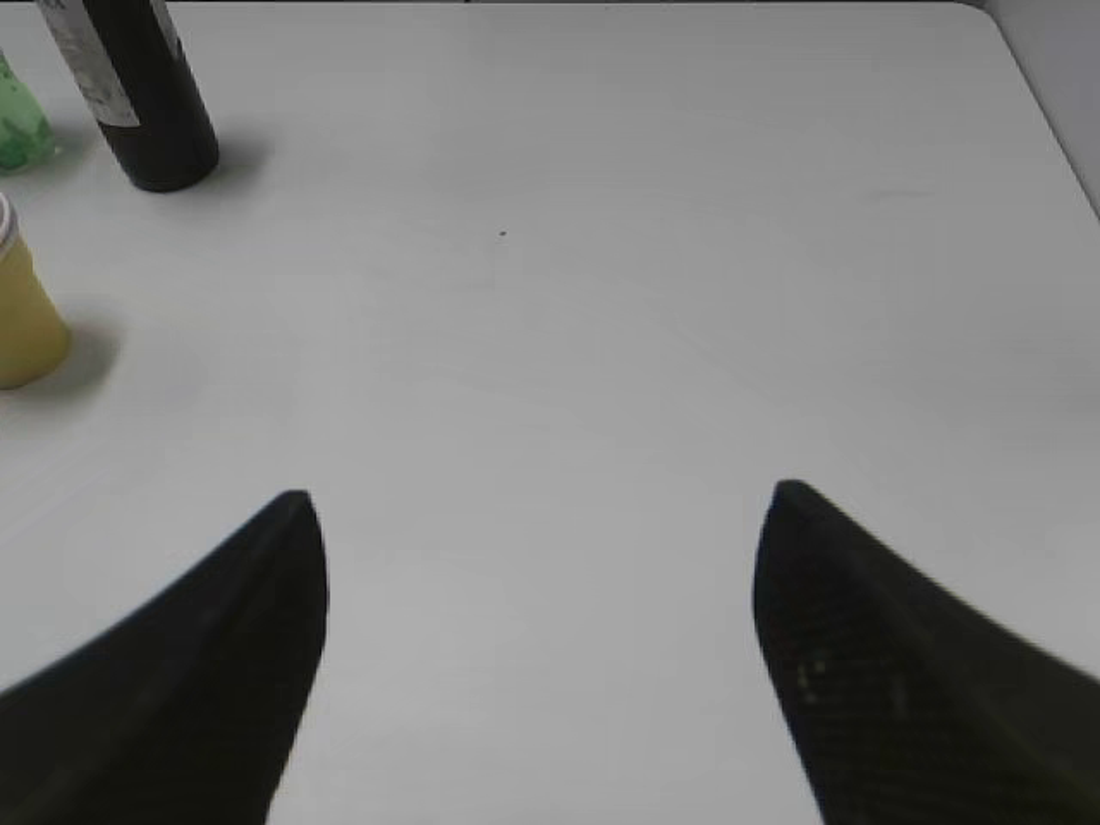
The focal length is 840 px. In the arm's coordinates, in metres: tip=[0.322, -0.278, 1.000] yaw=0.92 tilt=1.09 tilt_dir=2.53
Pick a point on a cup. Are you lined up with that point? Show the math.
Cup: pixel (31, 327)
Spot straight below the gripper: below the picture
Offset right in the picture ≈ -0.256 m
Offset up in the picture ≈ 0.222 m
Picture right, in the arm's axes = (cos(yaw), sin(yaw)) = (cos(0.92), sin(0.92)) = (0.606, 0.796)
Picture up, in the arm's axes = (-sin(yaw), cos(yaw)) = (-0.796, 0.606)
Move = offset right × picture right + offset up × picture up = -0.256 × (0.606, 0.796) + 0.222 × (-0.796, 0.606) = (-0.332, -0.069) m
Target = tip + move = (0.322, -0.278) + (-0.332, -0.069) = (-0.010, -0.347) m
Distance to move = √((-0.332)² + (-0.069)²) = 0.339 m
Lined up (within 0.02 m)? 0.339 ≥ 0.02, so no
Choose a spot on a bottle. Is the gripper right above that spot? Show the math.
Bottle: pixel (121, 47)
Spot straight below the gripper: below the picture
Offset right in the picture ≈ -0.223 m
Offset up in the picture ≈ 0.359 m
Picture right, in the arm's axes = (cos(yaw), sin(yaw)) = (cos(0.92), sin(0.92)) = (0.606, 0.796)
Picture up, in the arm's axes = (-sin(yaw), cos(yaw)) = (-0.796, 0.606)
Move = offset right × picture right + offset up × picture up = -0.223 × (0.606, 0.796) + 0.359 × (-0.796, 0.606) = (-0.421, 0.040) m
Target = tip + move = (0.322, -0.278) + (-0.421, 0.040) = (-0.099, -0.238) m
Distance to move = √((-0.421)² + 0.040²) = 0.423 m
Lined up (within 0.02 m)? 0.423 ≥ 0.02, so no
